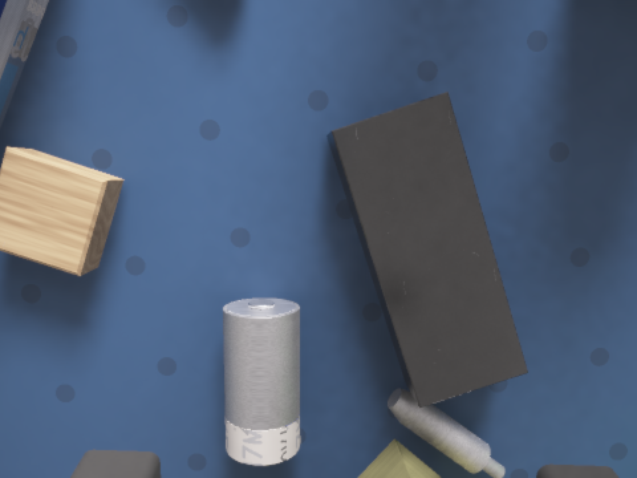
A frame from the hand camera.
Question: Pick the nearer of the battery @ (262,380) and the spot at (151,445).
Answer: The battery @ (262,380).

Question: Pick the nearer of the spot at (278,465) and the block @ (427,250).
Answer: The block @ (427,250).

Question: Give me the range from the camera to the spot at (421,379).
Answer: Roughly 17.1 cm.

Question: How far does the block @ (427,250) sit from the plug @ (443,434)?
Answer: Roughly 6.9 cm.

Question: What depth would a depth sensor at the camera report for the plug @ (443,434)?
Answer: Roughly 18.4 cm.

